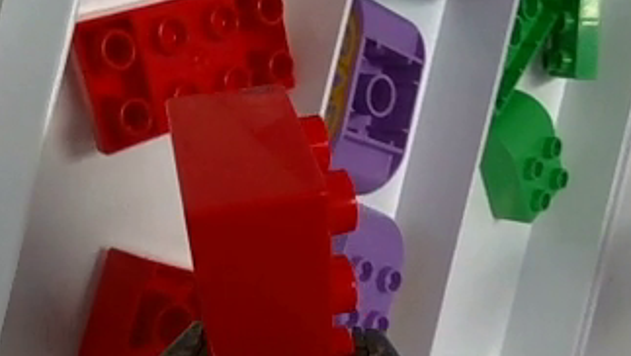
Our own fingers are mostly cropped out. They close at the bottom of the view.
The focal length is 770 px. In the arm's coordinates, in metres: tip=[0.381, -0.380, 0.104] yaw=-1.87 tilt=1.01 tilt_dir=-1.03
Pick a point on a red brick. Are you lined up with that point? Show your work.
Red brick: pixel (264, 251)
Where the gripper would land if it went straight down: (98, 285)
Offset right in the image ≈ -0.025 m (measured in the arm's xy plane; from this camera angle, the point appears right of the landing spot)
Offset up in the image ≈ 0.025 m
Image right, in the arm's axes = (cos(yaw), sin(yaw)) = (cos(-1.87), sin(-1.87)) = (-0.295, -0.956)
Image up, in the arm's axes = (-sin(yaw), cos(yaw)) = (0.956, -0.295)
Move = offset right · image right + offset up · image up = -0.025 · (-0.295, -0.956) + 0.025 · (0.956, -0.295) = (0.031, 0.017) m
Target = tip + move = (0.381, -0.380) + (0.031, 0.017) = (0.412, -0.363) m
Distance to move = √(0.031² + 0.017²) = 0.035 m
Lined up (within 0.02 m)? 0.035 ≥ 0.02, so no
